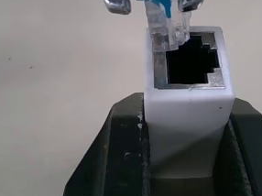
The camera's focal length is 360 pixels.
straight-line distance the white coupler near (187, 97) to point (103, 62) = 5.0 cm
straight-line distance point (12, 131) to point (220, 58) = 6.3 cm
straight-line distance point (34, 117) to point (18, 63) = 2.2 cm
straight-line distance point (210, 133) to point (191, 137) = 0.4 cm
